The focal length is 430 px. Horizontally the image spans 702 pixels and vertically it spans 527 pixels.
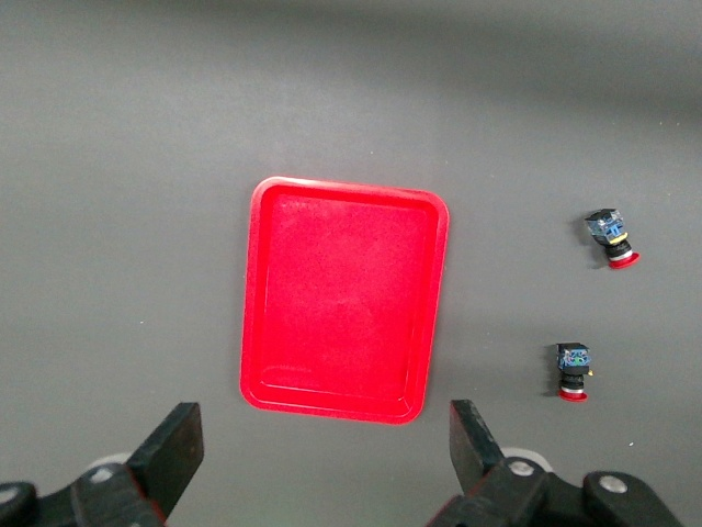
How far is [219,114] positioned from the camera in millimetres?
580

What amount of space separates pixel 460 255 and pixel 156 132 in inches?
18.02

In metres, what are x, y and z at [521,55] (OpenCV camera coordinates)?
(0.220, -0.280, 0.555)

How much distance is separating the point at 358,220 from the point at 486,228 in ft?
0.591

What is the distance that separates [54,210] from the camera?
610 millimetres

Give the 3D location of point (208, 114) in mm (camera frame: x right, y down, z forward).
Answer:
(-200, -210, 580)

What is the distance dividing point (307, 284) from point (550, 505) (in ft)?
1.735

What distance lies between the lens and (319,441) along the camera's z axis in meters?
0.657

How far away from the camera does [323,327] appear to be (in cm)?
62.4

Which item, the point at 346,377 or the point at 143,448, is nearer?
the point at 143,448

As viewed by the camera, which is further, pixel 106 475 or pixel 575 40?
pixel 575 40

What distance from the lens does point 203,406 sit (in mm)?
654

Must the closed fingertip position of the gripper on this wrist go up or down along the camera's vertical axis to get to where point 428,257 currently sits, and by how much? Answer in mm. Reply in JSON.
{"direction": "up", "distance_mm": 77}

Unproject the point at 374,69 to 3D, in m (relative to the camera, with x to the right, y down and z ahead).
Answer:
(0.027, -0.264, 0.564)

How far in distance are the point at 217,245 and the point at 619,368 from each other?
615mm

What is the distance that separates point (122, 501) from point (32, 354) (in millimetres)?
717

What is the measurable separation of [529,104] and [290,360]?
49.1cm

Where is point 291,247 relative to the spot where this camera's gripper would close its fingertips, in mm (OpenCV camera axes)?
(-79, -92, 441)

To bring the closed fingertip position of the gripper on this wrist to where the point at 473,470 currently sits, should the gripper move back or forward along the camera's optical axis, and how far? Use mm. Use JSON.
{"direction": "back", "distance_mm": 43}

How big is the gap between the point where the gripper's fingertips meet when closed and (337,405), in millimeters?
492

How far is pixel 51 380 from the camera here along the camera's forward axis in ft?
2.149

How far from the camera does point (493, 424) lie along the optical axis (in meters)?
0.644

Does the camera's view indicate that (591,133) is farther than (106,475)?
Yes

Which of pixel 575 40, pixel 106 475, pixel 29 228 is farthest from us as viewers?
pixel 29 228

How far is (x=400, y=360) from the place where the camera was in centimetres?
62.9

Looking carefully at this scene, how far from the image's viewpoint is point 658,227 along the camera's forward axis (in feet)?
1.925

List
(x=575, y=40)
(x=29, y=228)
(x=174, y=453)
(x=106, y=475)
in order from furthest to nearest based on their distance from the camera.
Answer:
(x=29, y=228)
(x=575, y=40)
(x=174, y=453)
(x=106, y=475)
